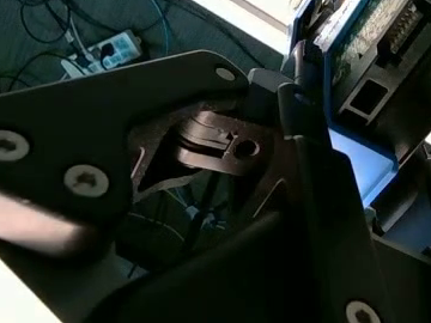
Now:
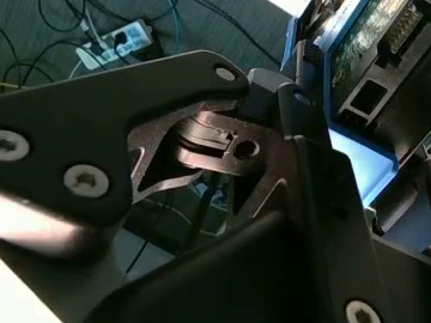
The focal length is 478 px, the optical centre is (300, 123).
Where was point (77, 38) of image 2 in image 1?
[62, 50]
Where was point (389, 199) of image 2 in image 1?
moved
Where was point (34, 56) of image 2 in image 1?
[17, 69]
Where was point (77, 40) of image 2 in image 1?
[62, 51]
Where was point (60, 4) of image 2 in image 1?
[44, 14]
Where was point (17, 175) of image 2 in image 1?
on the gripper
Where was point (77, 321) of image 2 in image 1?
on the gripper
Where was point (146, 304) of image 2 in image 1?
on the gripper
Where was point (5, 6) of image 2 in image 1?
out of view
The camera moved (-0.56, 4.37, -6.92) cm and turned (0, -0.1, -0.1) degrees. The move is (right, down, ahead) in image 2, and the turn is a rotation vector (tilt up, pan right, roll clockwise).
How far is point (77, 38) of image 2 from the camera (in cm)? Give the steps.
Match in image 1: (62, 50)
Lens distortion: small
Corrected for the turn = (62, 50) rotated by (0, 0.1, 0.1) degrees = (63, 50)
Disparity in x = 63 - 77 = -14 px
Pixels from centre = 63 - 300 = -237 px
Depth = (focal length * move right - pixels from centre * move ahead) / disparity = (478 * (-0.56) - (-237) * (-6.92)) / (-14) = (-267.68 - 1640.04) / (-14) = -1907.72 / (-14) = 136.3 cm
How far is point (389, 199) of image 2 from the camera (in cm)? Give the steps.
Match in image 1: it moved, so can't triangulate
Depth ~ 13.4 cm
